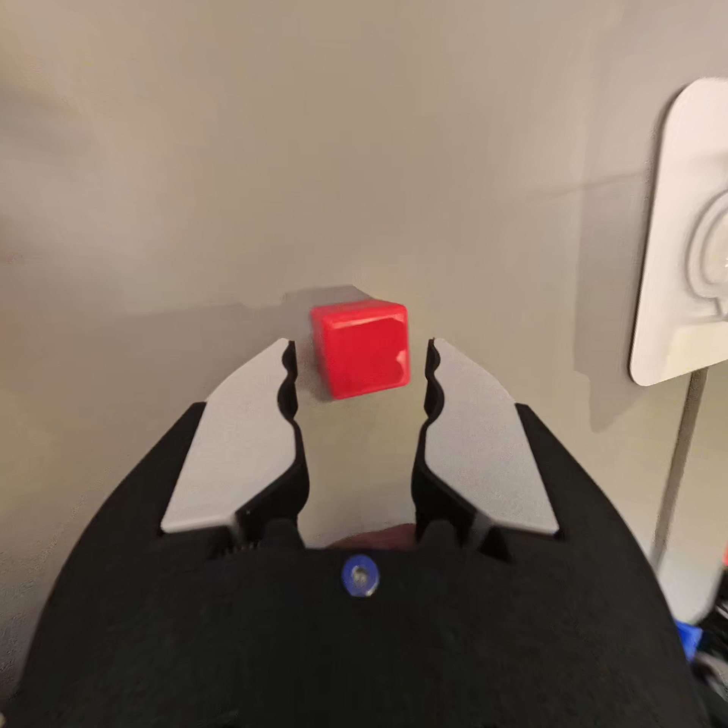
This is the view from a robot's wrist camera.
The red cube at (360,354) has a depth from the camera of 14.4 cm.
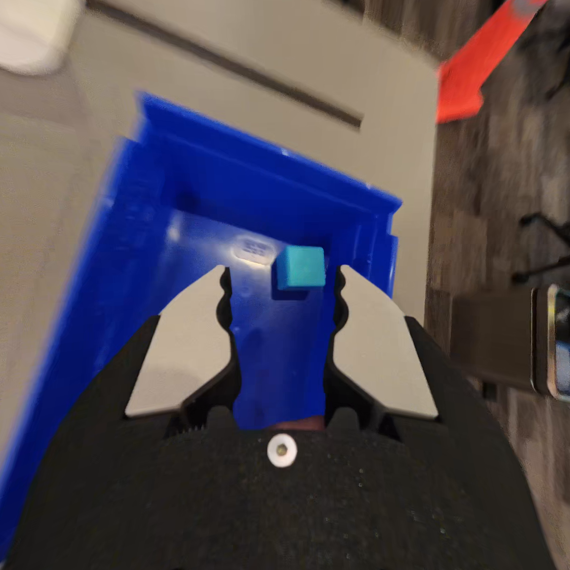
The teal cube at (300,268) has a depth from the camera of 23.9 cm.
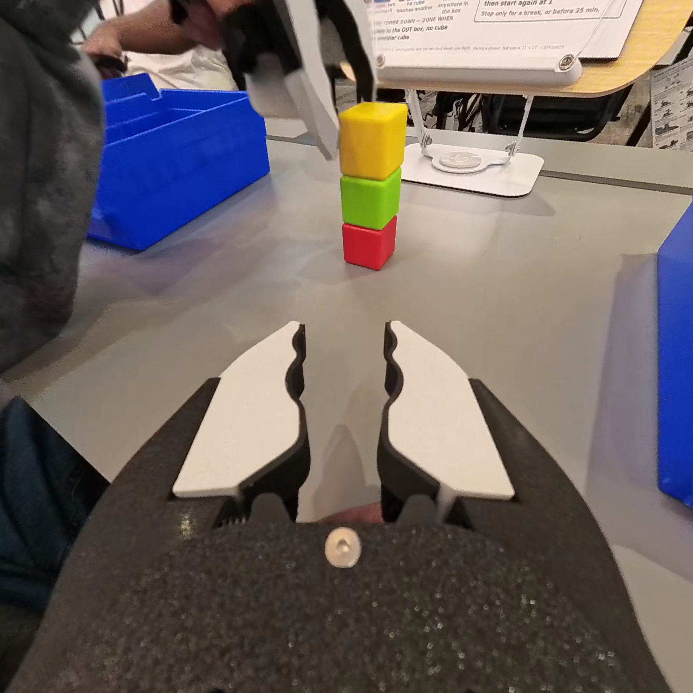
The instruction sheet at (498,27) has a depth from the camera of 29.3 cm.
